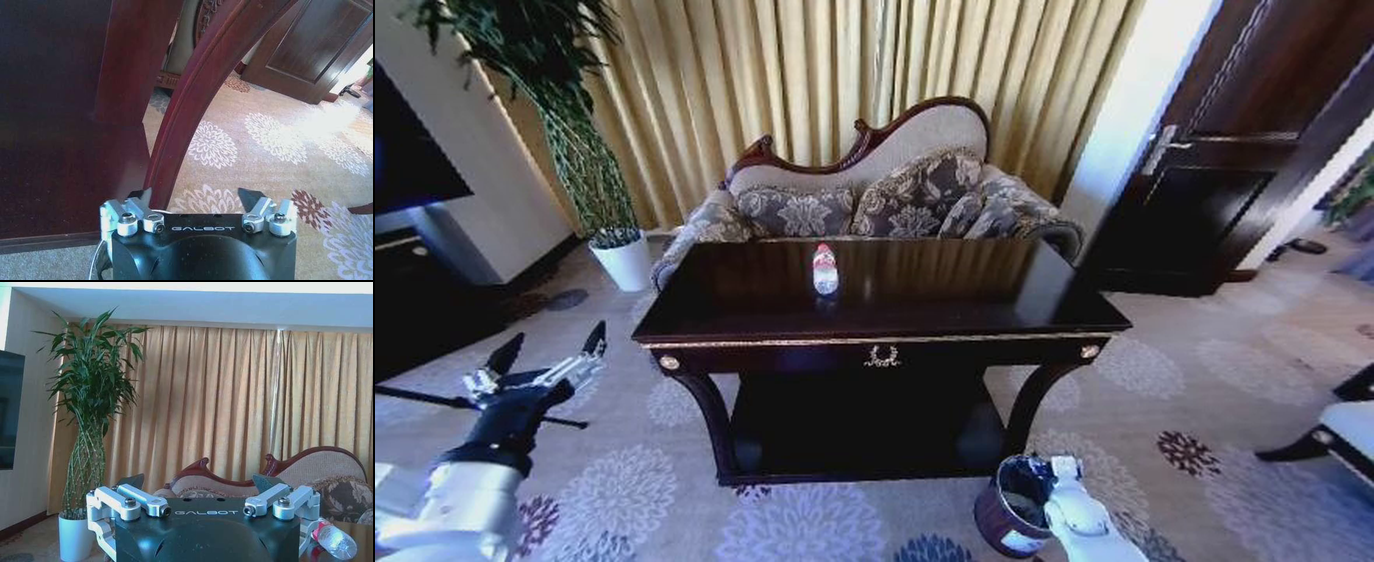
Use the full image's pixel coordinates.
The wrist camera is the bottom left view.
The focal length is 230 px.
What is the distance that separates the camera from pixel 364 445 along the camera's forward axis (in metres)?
2.467

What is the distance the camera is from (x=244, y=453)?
2569mm

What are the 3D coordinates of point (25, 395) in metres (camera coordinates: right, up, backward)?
(-1.611, 0.295, -2.269)

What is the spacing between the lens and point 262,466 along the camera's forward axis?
8.203 ft

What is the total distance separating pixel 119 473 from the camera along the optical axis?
2.634 m

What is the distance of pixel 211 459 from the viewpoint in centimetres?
256.8

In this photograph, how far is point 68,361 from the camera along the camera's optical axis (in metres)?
1.886

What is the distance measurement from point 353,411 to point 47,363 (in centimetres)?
340.3

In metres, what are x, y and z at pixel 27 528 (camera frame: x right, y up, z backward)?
(-1.651, -1.070, -2.343)

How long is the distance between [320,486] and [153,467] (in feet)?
5.504

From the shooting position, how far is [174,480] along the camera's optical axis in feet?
6.612

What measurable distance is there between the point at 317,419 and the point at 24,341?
3112 millimetres

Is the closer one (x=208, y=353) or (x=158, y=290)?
(x=158, y=290)

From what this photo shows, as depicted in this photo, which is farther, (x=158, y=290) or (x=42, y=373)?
(x=42, y=373)

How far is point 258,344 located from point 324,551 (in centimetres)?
242.3

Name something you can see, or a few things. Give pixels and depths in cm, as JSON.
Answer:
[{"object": "plant", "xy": [87, 434], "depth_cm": 196.2}, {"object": "bottle", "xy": [335, 539], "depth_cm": 55.0}]

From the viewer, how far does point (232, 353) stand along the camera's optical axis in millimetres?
2620
